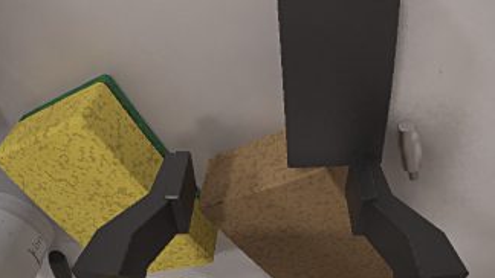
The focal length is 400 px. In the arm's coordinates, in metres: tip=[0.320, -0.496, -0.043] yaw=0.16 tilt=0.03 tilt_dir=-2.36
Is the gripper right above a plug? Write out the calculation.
Plug: at (410, 148)
Spot straight below the gripper: (273, 114)
Offset right in the image ≈ 0.065 m
Offset up in the image ≈ -0.010 m
Image right, in the arm's axes = (cos(yaw), sin(yaw)) = (cos(0.16), sin(0.16)) = (0.987, 0.159)
Image up, in the arm's axes = (-sin(yaw), cos(yaw)) = (-0.159, 0.987)
Move = offset right × image right + offset up × image up = 0.065 × (0.987, 0.159) + (-0.010) × (-0.159, 0.987) = (0.066, 0.000) m
Target = tip + move = (0.320, -0.496) + (0.066, 0.000) = (0.386, -0.496) m
Distance to move = √(0.066² + 0.000²) = 0.066 m
Lined up (within 0.02 m)? 0.066 ≥ 0.02, so no
